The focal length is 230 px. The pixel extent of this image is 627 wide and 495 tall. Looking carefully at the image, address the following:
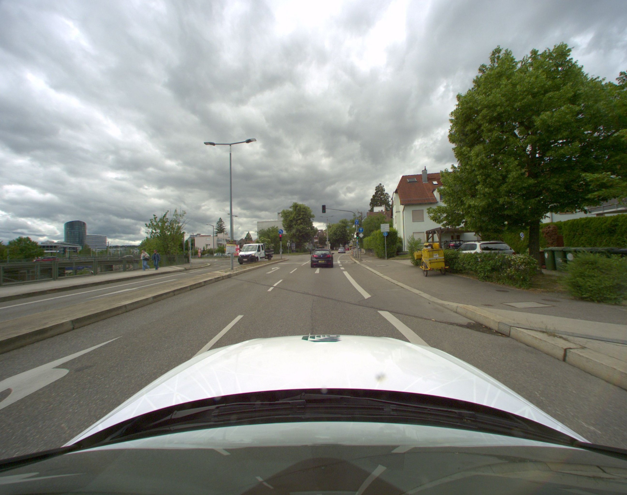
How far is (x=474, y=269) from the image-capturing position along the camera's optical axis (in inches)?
355

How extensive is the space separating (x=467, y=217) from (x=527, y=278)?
249 centimetres

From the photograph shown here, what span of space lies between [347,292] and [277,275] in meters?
6.29

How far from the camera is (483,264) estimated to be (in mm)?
8485

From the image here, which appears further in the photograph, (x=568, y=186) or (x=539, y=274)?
(x=539, y=274)

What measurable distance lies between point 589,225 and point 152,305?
74.5 ft

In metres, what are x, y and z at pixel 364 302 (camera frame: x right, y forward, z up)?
(1.33, 6.67, -1.58)

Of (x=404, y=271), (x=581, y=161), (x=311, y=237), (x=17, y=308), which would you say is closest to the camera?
(x=581, y=161)

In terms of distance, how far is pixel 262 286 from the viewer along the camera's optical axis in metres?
9.43

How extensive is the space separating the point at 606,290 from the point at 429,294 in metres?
3.58

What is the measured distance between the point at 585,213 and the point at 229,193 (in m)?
16.1

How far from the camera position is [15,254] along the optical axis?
61.3 m

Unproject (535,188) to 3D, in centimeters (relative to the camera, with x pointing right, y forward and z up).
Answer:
(658, 708, 172)

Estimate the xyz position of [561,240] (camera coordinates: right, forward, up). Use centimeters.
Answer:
(1703, 1643, 36)

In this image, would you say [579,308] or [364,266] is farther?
[364,266]

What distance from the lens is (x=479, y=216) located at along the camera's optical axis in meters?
7.93

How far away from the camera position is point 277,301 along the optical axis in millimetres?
6806

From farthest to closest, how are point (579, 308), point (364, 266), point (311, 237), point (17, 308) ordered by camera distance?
point (311, 237) > point (364, 266) > point (17, 308) > point (579, 308)

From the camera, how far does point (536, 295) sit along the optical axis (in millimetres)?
6305

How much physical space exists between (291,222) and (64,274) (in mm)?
55548

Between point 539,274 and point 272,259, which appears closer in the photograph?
point 539,274

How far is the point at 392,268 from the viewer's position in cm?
1469

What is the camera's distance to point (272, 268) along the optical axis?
58.2 feet
